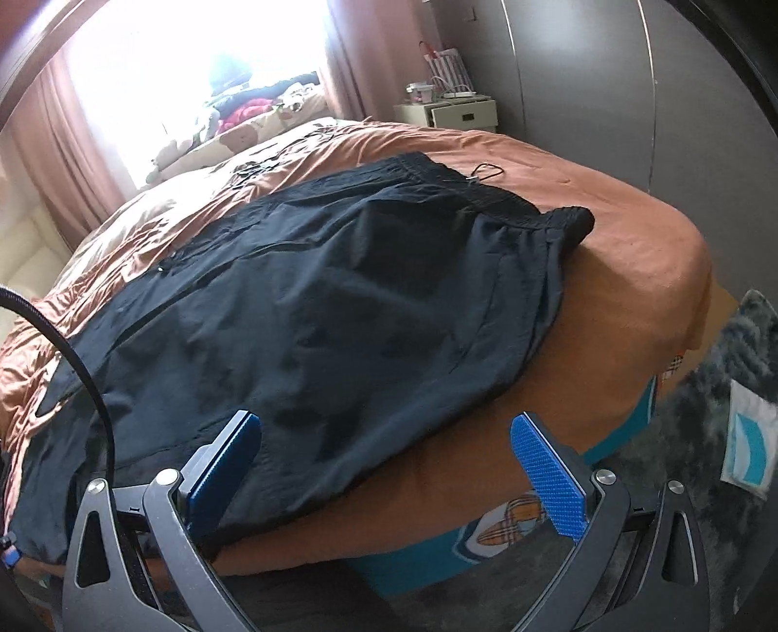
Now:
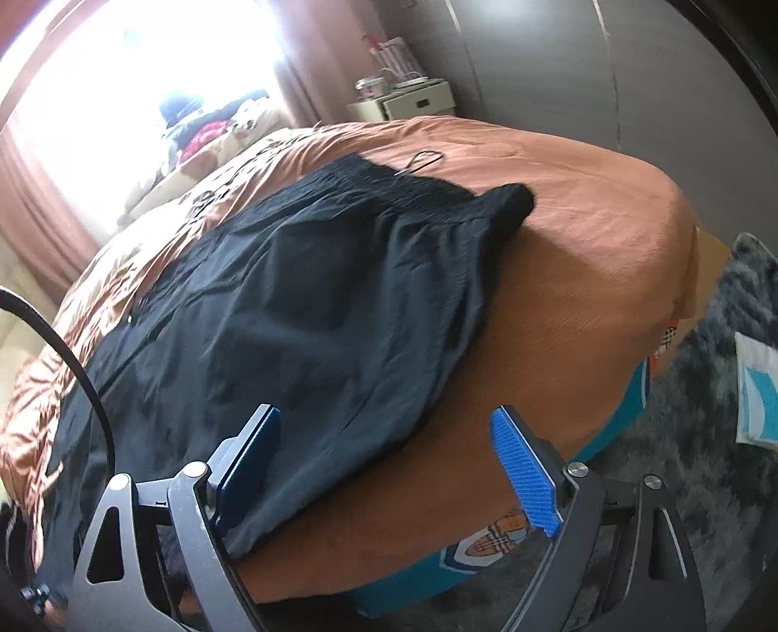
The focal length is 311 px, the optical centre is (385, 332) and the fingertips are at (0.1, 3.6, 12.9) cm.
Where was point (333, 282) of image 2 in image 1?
[423, 256]
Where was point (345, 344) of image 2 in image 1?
[439, 309]
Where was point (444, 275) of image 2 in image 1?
[527, 267]
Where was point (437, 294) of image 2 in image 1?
[524, 280]
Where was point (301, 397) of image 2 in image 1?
[400, 348]
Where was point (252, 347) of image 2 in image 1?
[347, 299]
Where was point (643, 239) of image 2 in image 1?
[670, 270]
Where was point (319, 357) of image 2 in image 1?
[416, 316]
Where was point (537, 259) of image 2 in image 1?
[590, 271]
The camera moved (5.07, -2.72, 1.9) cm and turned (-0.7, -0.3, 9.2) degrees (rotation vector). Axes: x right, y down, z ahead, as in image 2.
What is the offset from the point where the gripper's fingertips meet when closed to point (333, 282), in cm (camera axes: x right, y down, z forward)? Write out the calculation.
In image 1: (423, 256)
Lens distortion: small
Corrected for the turn = (423, 256) rotated by (0.7, 0.3, -9.2) degrees = (412, 247)
Disparity in x = 412 - 333 = 79 px
Pixels from centre = 412 - 385 = 27 px
Depth = (focal length × move right - pixels from centre × move ahead) / disparity = (311 × 5.07 - 27 × 1.9) / 79 = (1576.77 - 51.3) / 79 = 1525.47 / 79 = 19.3 cm
Right of the camera = (x - centre x) × depth / focal length = (333 - 385) × 19.3 / 311 = -3.2 cm
Down from the camera = (y - centre y) × depth / focal length = (282 - 332) × 19.3 / 311 = -3.1 cm
From the fingertips = (right, down, depth) - fingertips = (-3.2, -3.1, 19.3) - (0.1, 3.6, 12.9) = (-3.3, -6.7, 6.4) cm
Between the fingers? no
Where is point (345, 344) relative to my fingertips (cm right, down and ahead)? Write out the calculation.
In image 1: (439, 309)
Lens distortion: small
Corrected for the turn = (439, 309) rotated by (0.7, 0.3, -9.2) degrees = (436, 297)
Disparity in x = 436 - 345 = 91 px
Pixels from centre = 436 - 385 = 51 px
Depth = (focal length × move right - pixels from centre × move ahead) / disparity = (311 × 5.07 - 51 × 1.9) / 91 = (1576.77 - 96.9) / 91 = 1479.87 / 91 = 16.3 cm
Right of the camera = (x - centre x) × depth / focal length = (345 - 385) × 16.3 / 311 = -2.1 cm
Down from the camera = (y - centre y) × depth / focal length = (344 - 332) × 16.3 / 311 = 0.6 cm
From the fingertips = (right, down, depth) - fingertips = (-2.1, 0.6, 16.3) - (0.1, 3.6, 12.9) = (-2.2, -3.0, 3.4) cm
Between the fingers? no
